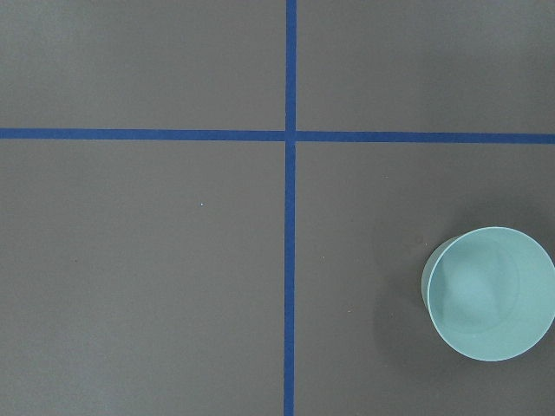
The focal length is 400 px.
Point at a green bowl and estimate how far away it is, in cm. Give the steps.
Pixel: (490, 292)
Edges: (469, 231), (516, 356)
Size in the image = sqrt((516 - 469)**2 + (356 - 231)**2) = 134 px
True size ~ 12.2 cm
Depth = focal length * true size / size in the image = 400 * 12.2 / 134 = 36.4 cm
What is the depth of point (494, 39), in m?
0.397
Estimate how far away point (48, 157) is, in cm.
39.0
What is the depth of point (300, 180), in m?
0.397
